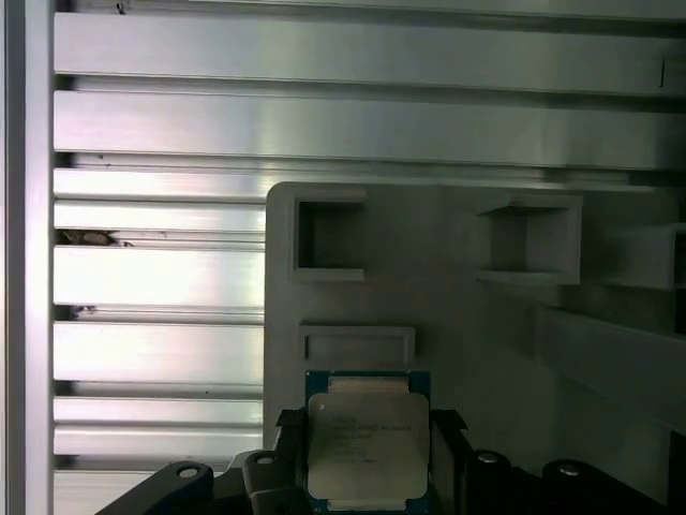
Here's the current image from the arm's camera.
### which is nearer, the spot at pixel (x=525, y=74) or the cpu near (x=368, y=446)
the cpu near (x=368, y=446)

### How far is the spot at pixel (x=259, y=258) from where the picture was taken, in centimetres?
22 centimetres

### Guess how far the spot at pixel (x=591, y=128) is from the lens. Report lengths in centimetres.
23 centimetres

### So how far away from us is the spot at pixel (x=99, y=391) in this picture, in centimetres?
22 centimetres

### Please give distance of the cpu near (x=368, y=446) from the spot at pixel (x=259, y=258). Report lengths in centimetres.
11 centimetres

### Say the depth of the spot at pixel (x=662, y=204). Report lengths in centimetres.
22 centimetres

